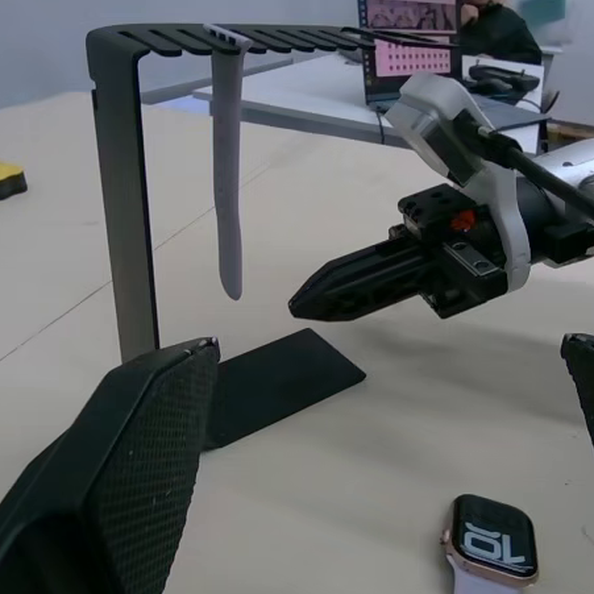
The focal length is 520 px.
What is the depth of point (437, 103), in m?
0.23
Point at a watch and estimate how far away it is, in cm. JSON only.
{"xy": [487, 539], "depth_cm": 19.8}
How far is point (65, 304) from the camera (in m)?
0.34
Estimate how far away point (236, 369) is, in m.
0.29
